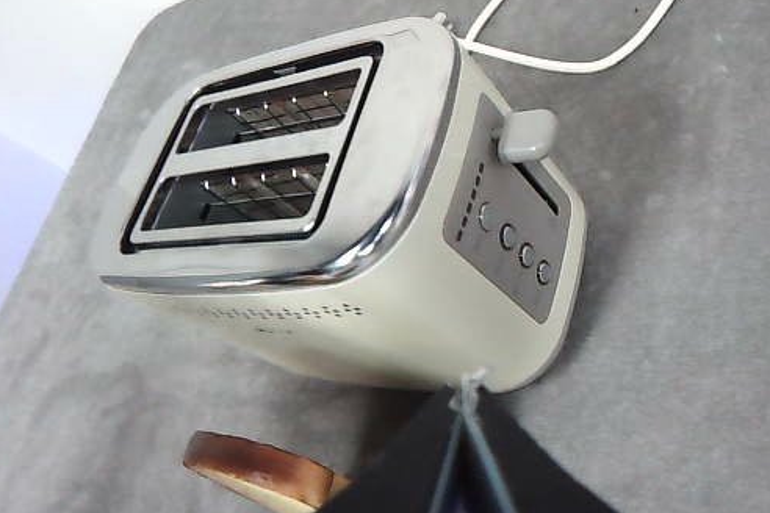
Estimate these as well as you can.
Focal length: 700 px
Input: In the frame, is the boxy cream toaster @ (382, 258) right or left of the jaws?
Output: left
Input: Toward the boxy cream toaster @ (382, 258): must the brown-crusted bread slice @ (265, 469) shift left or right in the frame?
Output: right
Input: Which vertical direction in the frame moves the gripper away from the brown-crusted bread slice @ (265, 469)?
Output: up
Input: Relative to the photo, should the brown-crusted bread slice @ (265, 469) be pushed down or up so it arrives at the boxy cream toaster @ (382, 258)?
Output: up
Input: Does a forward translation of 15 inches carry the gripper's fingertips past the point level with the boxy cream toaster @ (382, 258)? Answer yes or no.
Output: yes
